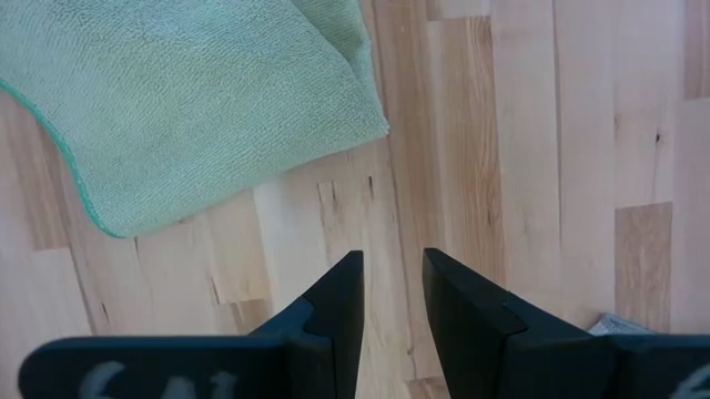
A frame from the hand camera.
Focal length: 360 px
> State the position of the green hem relative to the fingertips of the gripper as x, y, z values in inches, with the camera axes being x forward, y left, z up.
[4.8, 7.9, 2.1]
